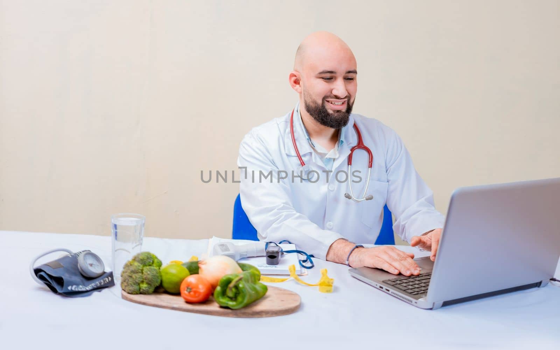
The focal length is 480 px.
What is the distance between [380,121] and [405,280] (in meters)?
1.50

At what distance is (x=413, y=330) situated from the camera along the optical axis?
100 cm

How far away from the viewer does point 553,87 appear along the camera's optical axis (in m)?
2.69

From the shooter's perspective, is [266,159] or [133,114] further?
[133,114]

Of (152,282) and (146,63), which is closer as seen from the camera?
(152,282)

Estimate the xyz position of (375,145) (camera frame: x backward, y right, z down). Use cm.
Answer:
(-221, 44, -13)

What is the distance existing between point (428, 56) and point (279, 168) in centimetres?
119

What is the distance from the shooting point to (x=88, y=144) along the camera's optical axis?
2.76m

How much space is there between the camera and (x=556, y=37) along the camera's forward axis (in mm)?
2658

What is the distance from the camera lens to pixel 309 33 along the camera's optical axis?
2.70 metres

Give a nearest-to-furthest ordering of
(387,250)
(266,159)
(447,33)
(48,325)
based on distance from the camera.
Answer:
(48,325)
(387,250)
(266,159)
(447,33)

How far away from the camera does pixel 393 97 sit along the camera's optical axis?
2717mm

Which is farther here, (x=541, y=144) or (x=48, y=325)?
(x=541, y=144)

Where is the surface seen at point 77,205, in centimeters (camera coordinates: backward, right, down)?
(-282, -118, 18)

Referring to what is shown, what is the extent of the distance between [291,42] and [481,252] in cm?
189

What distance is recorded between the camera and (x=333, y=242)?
5.14ft

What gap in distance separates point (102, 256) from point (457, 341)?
1000 millimetres

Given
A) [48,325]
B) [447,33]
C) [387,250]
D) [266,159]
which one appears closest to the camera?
[48,325]

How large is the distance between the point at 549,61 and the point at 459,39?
0.51 metres

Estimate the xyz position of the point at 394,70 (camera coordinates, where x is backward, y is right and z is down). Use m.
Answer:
(-2.70, 0.64, -0.58)

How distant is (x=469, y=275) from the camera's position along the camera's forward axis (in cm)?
110

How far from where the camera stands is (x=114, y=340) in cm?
90

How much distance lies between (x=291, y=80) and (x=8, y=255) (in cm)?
134
